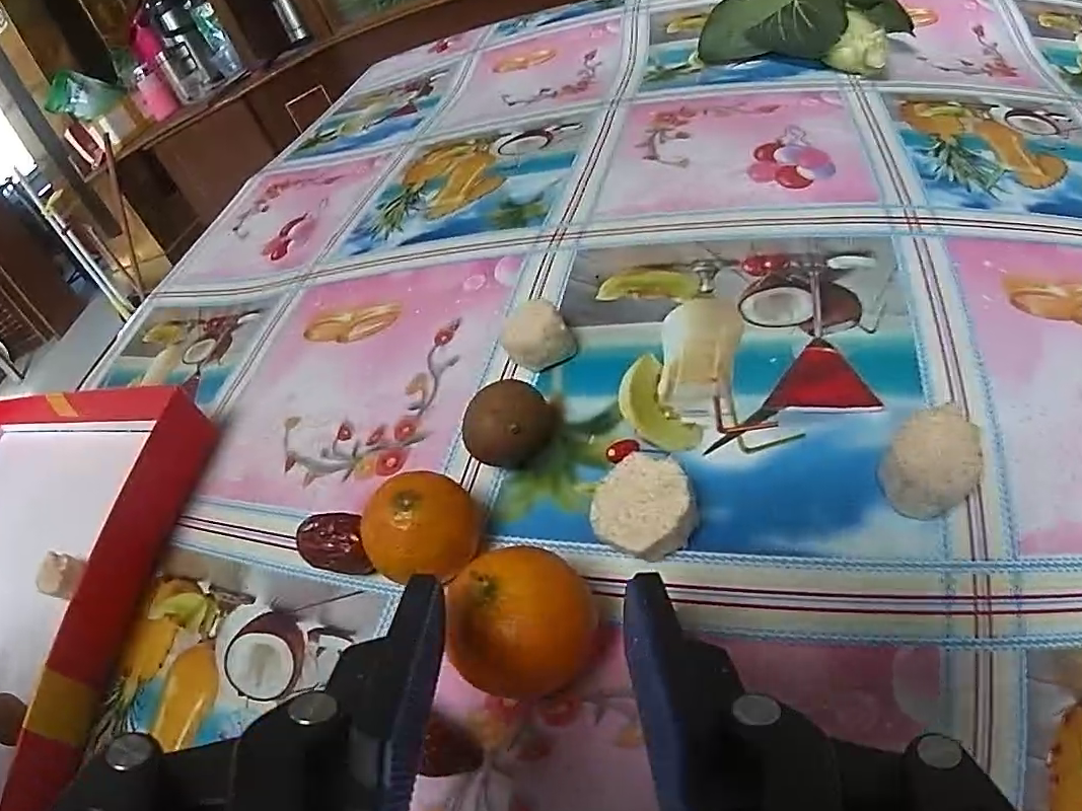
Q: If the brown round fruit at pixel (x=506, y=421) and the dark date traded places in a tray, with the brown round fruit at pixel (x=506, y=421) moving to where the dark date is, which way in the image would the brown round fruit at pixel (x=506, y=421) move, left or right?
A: Left
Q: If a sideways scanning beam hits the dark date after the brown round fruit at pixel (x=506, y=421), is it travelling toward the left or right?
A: Left
